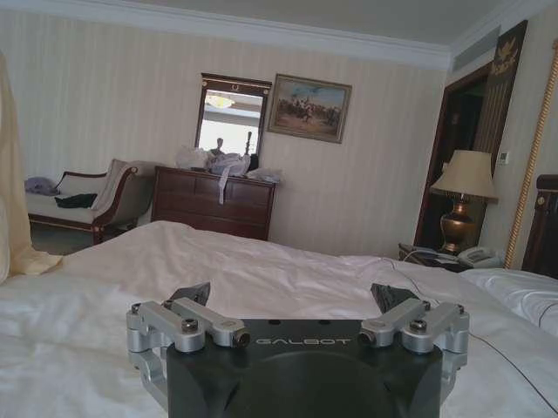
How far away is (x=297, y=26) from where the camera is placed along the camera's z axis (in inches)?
138.93

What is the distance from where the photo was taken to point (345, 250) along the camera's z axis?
3.802m

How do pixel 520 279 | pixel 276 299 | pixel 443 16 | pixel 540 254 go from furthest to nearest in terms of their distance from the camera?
pixel 443 16 → pixel 540 254 → pixel 520 279 → pixel 276 299

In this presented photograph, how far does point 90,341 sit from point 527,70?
2859 millimetres

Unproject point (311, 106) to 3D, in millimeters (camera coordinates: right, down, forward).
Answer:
(387, -1119, 3633)

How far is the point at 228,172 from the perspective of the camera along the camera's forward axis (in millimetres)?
3284

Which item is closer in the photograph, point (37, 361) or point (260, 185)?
point (37, 361)

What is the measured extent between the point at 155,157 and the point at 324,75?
2042mm

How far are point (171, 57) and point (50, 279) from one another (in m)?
3.366

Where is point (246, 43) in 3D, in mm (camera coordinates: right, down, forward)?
(-308, -1784, 3609)

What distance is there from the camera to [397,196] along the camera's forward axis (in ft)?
12.177

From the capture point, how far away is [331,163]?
12.158 feet

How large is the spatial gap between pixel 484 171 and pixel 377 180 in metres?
1.509

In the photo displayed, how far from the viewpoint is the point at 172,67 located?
3670 mm

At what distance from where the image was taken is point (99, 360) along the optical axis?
562 millimetres

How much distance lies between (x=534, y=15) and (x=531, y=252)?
165.2cm

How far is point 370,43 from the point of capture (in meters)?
3.552

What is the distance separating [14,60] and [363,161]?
3.993 meters

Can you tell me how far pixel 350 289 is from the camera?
124.7cm

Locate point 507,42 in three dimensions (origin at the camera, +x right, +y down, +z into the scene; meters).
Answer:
(1.708, -1.247, 2.485)

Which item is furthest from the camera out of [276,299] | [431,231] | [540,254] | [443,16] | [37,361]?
[431,231]

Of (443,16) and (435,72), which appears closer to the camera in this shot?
(443,16)
